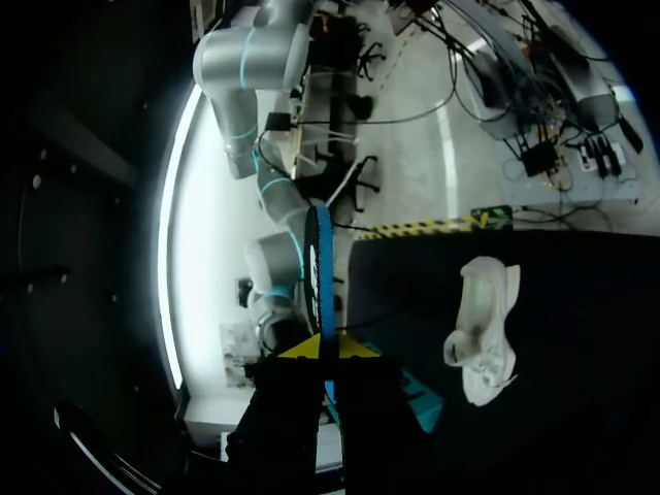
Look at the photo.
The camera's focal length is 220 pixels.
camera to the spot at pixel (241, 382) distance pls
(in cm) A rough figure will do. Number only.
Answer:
292
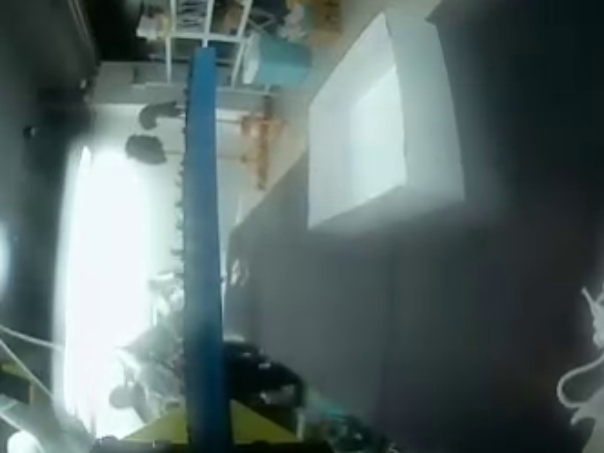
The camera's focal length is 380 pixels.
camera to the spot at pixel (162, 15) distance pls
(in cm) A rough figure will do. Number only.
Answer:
343
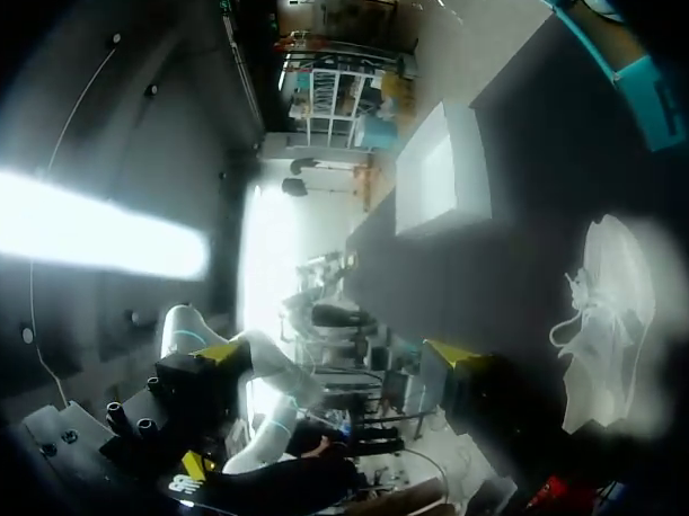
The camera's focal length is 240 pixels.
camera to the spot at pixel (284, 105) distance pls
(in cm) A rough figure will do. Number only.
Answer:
452
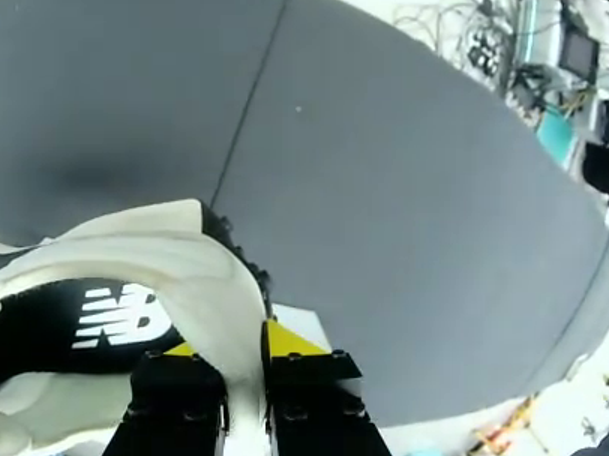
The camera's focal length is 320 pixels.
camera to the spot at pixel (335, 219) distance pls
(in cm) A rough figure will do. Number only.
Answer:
38
